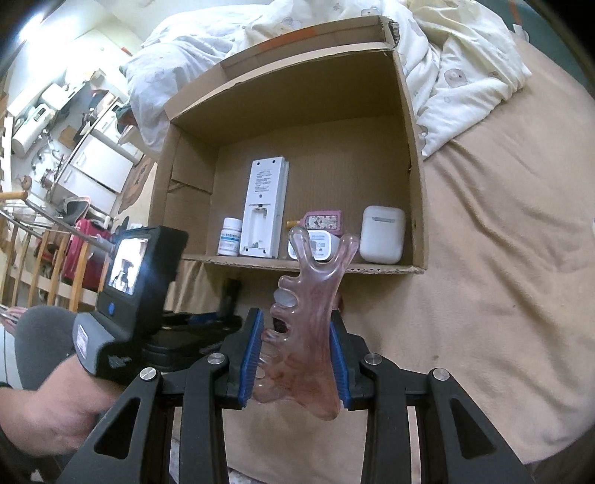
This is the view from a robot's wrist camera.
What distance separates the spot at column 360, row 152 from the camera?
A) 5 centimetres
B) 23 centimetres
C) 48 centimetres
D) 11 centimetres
B

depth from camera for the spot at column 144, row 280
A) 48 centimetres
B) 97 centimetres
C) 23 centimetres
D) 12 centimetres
D

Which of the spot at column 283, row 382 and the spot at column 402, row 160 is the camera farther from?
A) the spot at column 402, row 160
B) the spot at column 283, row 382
A

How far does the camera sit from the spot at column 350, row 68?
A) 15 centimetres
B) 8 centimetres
A

